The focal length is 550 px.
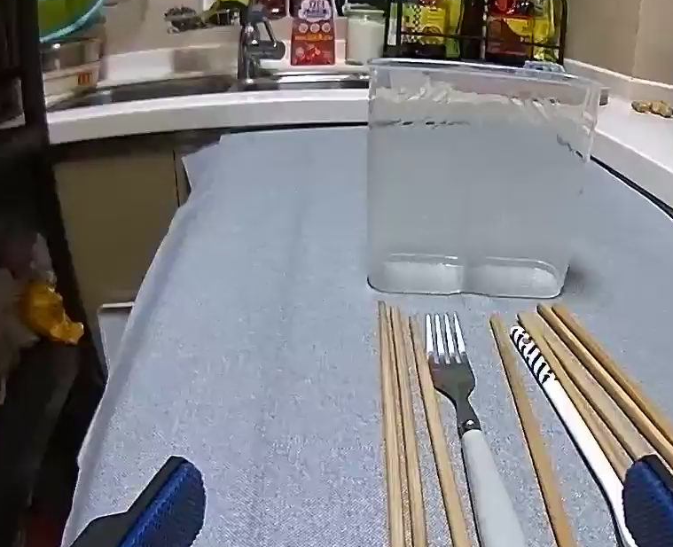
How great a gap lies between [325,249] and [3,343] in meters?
0.665

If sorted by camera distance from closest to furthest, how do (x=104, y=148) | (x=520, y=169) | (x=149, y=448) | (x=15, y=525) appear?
1. (x=149, y=448)
2. (x=520, y=169)
3. (x=15, y=525)
4. (x=104, y=148)

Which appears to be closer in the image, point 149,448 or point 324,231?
point 149,448

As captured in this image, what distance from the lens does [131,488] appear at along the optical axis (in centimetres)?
22.1

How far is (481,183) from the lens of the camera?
343 mm

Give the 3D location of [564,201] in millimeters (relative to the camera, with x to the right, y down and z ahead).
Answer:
(153, -51, 346)

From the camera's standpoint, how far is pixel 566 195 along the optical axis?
344 millimetres

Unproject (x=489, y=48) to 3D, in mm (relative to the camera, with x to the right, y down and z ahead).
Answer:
(341, -534, 1167)

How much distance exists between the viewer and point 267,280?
0.395 metres

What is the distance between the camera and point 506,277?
14.46 inches

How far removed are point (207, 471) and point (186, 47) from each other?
4.149ft

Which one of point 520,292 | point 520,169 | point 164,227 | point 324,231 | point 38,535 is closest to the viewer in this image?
point 520,169

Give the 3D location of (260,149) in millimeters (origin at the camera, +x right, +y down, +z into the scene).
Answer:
(-105, -166, 718)

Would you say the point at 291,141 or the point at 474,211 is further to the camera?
the point at 291,141

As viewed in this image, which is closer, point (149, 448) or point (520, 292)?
point (149, 448)

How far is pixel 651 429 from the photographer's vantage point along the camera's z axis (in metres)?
0.238

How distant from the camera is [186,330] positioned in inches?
13.27

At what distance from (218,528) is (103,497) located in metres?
0.059

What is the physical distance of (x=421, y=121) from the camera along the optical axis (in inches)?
12.79

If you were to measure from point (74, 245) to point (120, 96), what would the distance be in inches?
16.52

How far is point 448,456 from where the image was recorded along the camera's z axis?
23.6 cm

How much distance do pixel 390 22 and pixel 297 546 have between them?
1.245 metres

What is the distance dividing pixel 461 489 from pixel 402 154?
20.7cm
